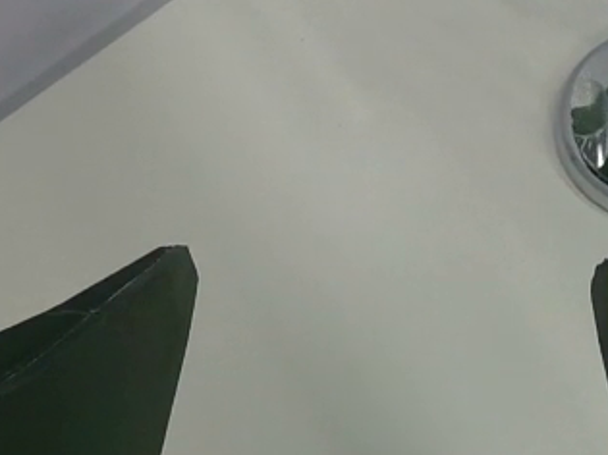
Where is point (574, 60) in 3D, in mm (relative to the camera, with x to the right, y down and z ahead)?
(198, -122, 531)

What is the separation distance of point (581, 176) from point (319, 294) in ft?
0.646

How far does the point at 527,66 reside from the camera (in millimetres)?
540

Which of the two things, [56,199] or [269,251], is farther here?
[56,199]

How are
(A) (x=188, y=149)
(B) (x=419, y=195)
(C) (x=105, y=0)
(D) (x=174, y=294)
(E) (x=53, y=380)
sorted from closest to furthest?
1. (E) (x=53, y=380)
2. (D) (x=174, y=294)
3. (B) (x=419, y=195)
4. (A) (x=188, y=149)
5. (C) (x=105, y=0)

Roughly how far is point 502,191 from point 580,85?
3.65 inches

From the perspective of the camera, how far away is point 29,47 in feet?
2.243

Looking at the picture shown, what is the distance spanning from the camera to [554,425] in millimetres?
453

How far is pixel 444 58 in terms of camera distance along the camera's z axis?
0.566 m

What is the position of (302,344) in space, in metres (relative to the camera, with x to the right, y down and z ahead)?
(0.000, 0.079, 0.525)

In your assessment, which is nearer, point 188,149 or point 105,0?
point 188,149

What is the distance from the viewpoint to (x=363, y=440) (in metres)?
0.489

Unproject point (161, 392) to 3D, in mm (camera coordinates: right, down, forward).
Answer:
(-25, 29, 137)

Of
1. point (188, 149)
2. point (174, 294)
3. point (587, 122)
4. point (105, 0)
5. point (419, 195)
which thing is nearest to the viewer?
point (174, 294)

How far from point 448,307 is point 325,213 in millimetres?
116

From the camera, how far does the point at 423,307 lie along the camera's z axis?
50.5 cm

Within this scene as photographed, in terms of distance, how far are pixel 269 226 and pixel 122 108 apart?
18.3 cm

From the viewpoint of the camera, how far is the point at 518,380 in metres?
0.468

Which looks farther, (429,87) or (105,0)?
(105,0)

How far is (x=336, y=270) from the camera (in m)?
0.534

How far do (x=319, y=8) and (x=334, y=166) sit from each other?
5.87 inches

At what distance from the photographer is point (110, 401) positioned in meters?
0.114

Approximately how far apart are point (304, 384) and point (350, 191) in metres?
0.140
